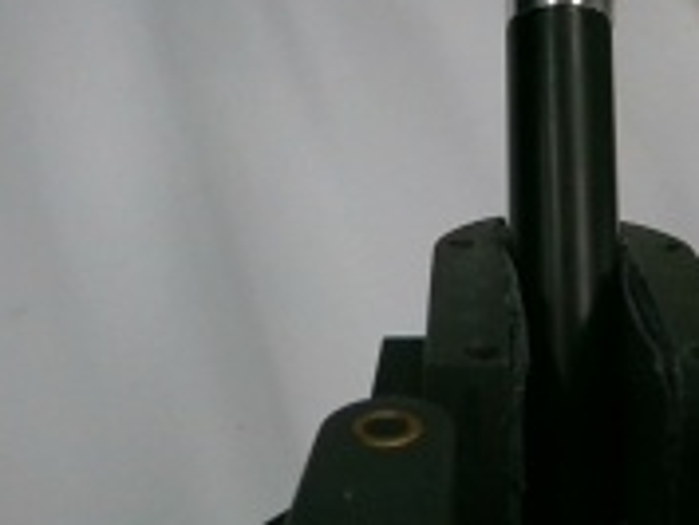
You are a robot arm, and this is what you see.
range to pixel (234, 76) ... 22.6 cm
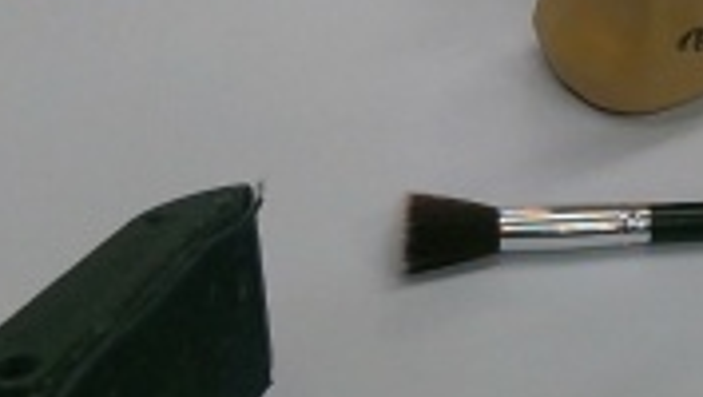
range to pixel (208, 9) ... 36.4 cm
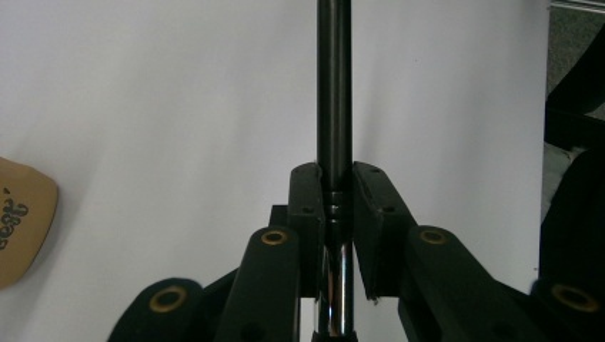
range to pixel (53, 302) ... 18.9 cm
